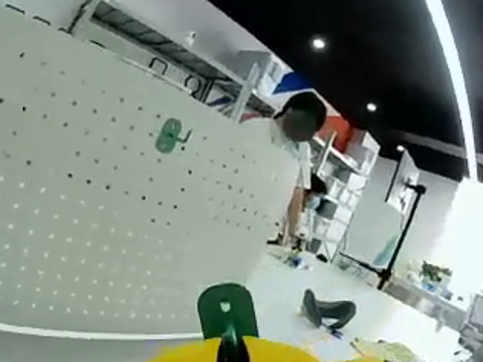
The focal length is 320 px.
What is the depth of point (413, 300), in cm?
275.3
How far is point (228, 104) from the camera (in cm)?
339.9
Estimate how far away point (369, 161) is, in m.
4.774
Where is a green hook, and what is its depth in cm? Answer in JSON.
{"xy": [228, 312], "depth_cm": 13.4}
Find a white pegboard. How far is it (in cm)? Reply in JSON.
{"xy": [20, 188], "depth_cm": 30.1}
